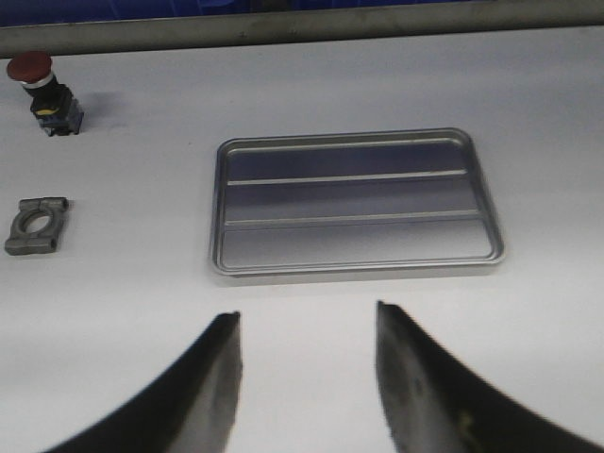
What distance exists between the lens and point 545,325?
0.34m

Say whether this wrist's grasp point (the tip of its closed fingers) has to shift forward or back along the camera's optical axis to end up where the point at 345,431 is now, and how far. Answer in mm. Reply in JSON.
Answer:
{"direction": "forward", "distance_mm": 186}

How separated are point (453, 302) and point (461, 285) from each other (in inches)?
0.64

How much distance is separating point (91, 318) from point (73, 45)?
0.34 m

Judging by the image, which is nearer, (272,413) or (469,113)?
(272,413)

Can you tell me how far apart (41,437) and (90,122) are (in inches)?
11.69

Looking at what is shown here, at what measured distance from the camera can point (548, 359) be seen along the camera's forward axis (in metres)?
0.32

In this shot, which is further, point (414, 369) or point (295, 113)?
point (295, 113)

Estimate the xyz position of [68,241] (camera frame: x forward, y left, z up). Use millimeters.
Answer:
(395, 194, -21)

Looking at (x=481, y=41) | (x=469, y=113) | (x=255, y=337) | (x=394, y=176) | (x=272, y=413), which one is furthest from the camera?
(x=481, y=41)

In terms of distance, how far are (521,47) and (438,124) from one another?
0.509 feet

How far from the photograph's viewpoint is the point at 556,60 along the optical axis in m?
0.50

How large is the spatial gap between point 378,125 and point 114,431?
16.62 inches

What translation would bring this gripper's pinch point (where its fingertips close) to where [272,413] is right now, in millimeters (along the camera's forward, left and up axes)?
(194, 21, -99)

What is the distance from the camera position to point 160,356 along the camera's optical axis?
33.5 centimetres

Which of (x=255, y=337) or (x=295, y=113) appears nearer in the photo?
(x=255, y=337)

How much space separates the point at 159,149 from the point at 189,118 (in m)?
0.05

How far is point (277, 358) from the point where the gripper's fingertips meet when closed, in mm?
226

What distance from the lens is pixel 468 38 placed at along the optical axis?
1.730 ft

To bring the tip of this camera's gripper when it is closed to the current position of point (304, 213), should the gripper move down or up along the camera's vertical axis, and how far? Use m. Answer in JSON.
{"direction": "up", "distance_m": 0.034}

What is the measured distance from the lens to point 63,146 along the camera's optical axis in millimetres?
458

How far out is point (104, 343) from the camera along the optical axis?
342mm

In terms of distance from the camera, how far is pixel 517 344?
0.33m

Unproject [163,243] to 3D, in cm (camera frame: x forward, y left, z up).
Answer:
(39.0, 11.3, -2.3)

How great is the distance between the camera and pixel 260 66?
51.6 centimetres

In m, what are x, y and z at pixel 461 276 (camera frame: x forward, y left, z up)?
(0.361, -0.125, -0.047)

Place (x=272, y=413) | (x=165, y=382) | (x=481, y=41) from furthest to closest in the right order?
(x=481, y=41)
(x=272, y=413)
(x=165, y=382)
